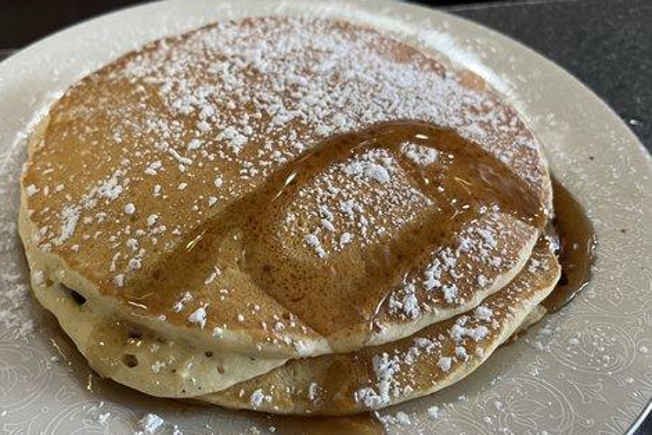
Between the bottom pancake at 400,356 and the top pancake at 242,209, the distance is 2.4 in.
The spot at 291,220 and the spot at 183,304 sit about 1.6 in from each other.
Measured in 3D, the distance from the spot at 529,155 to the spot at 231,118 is 3.7 in.
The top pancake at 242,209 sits 12.3 in from the camera.
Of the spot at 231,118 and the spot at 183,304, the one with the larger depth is the spot at 231,118.
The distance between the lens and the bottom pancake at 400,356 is 11.9 in.
